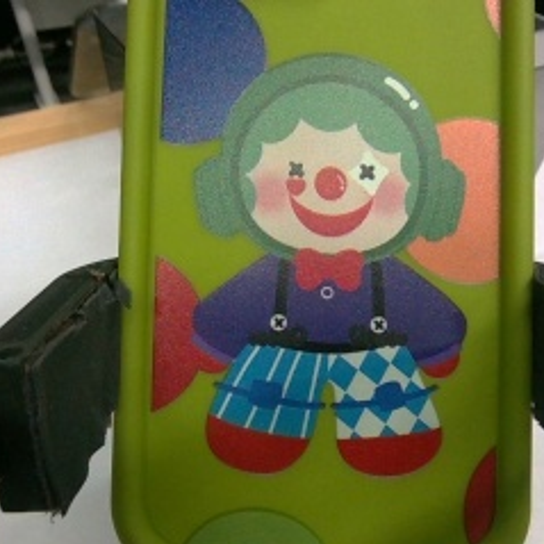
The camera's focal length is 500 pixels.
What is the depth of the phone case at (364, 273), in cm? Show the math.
True size ~ 6.8 cm
Endpoints: (121, 273), (529, 273)
Apparent size = 529 - 121 = 408 px
Depth = focal length * true size / apparent size = 500 * 6.8 / 408 = 8.3 cm
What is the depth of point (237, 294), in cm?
8.4
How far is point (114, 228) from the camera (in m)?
0.289
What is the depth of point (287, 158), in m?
0.085
